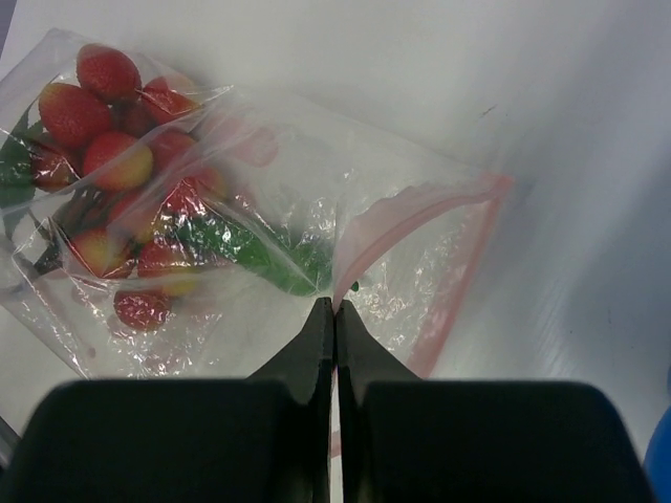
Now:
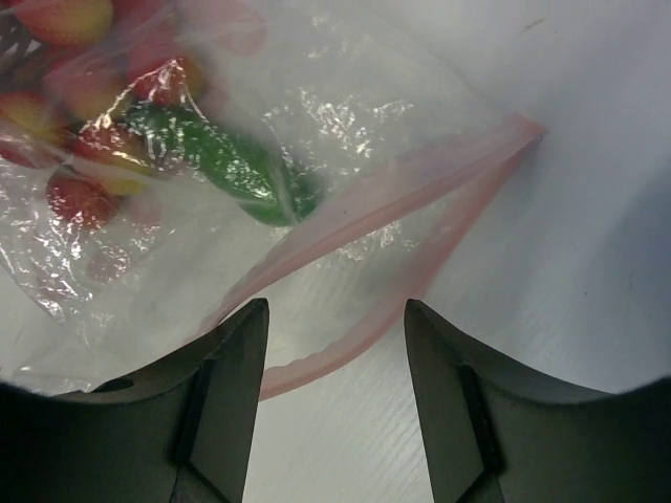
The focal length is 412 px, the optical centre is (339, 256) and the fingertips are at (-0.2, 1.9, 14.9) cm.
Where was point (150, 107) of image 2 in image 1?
[193, 222]
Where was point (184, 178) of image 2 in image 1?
[225, 271]
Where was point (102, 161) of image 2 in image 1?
[159, 273]
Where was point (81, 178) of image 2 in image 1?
[143, 289]
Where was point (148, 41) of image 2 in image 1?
[185, 172]
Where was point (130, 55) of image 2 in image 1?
[172, 186]
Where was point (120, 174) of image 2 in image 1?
[174, 279]
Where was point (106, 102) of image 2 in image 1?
[158, 224]
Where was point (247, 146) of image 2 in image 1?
[274, 233]
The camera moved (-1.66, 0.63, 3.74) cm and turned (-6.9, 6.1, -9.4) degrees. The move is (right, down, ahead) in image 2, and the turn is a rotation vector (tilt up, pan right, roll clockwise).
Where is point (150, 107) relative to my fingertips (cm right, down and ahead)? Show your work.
In image 1: (193, 222)
Lens distortion: small
Without the rotation = (193, 222) rotated by (6.9, -6.1, 9.4) degrees = (150, 140)
Disparity in y = 140 - 107 = 33 px
Pixels from centre = 140 - 256 = -116 px
Depth = (focal length · move down - pixels from centre · move ahead) / disparity = (412 · 0.63 - (-116) · 3.74) / 33 = (259.56 - (-433.84)) / 33 = 693.4 / 33 = 21.0 cm
Right of the camera ≈ -9.8 cm
Down from the camera ≈ -7.7 cm
Offset = (right, down, depth) - fingertips = (-9.8, -7.7, 21.0) - (-0.2, 1.9, 14.9) = (-9.6, -9.6, 6.1) cm
Between the fingers? no
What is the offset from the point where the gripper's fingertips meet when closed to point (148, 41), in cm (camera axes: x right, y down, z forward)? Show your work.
In image 1: (185, 172)
Lens distortion: small
Without the rotation = (185, 172) rotated by (6.9, -6.1, 9.4) degrees = (148, 83)
Disparity in y = 83 - 41 = 42 px
Pixels from centre = 83 - 256 = -173 px
Depth = (focal length · move down - pixels from centre · move ahead) / disparity = (412 · 0.63 - (-173) · 3.74) / 42 = (259.56 - (-647.02)) / 42 = 906.58 / 42 = 21.6 cm
Right of the camera ≈ -10.2 cm
Down from the camera ≈ -11.4 cm
Offset = (right, down, depth) - fingertips = (-10.2, -11.4, 21.6) - (-0.2, 1.9, 14.9) = (-10.0, -13.3, 6.7) cm
Between the fingers? no
